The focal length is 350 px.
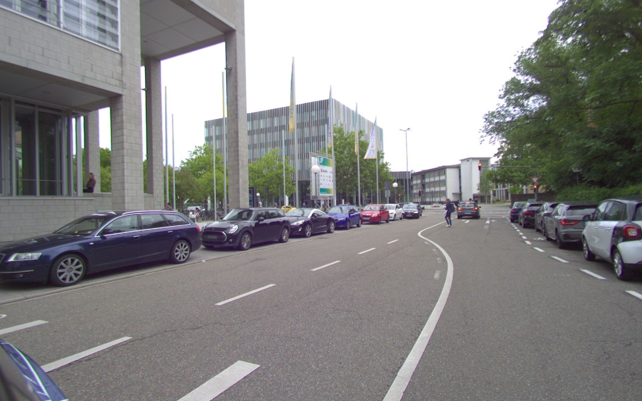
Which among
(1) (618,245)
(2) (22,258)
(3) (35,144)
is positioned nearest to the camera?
(2) (22,258)

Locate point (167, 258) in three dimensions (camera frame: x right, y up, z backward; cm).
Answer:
(-402, -147, -915)

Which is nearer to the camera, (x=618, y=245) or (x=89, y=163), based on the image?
(x=618, y=245)

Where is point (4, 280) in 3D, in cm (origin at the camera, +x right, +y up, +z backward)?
(-589, -145, -642)

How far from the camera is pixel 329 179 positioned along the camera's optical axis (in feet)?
95.3

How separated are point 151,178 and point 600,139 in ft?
69.5

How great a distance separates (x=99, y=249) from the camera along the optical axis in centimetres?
752

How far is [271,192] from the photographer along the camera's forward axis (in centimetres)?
5420

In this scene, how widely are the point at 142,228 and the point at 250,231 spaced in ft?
12.8

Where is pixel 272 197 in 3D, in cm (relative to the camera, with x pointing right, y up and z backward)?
(-781, 53, -5602)

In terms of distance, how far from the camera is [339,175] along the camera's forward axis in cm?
4766

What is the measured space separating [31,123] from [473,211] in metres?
29.7

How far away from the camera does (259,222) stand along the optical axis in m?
12.9

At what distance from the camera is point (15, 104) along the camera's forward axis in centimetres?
1057

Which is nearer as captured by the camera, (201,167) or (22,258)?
(22,258)

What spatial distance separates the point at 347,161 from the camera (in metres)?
46.5

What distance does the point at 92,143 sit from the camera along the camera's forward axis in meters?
20.3

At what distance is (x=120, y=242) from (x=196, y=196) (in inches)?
1275

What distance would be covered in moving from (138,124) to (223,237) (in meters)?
4.37

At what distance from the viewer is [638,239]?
6399mm

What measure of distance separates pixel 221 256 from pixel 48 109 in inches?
291

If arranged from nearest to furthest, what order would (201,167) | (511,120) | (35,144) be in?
(35,144)
(511,120)
(201,167)

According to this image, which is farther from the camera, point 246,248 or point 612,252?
point 246,248
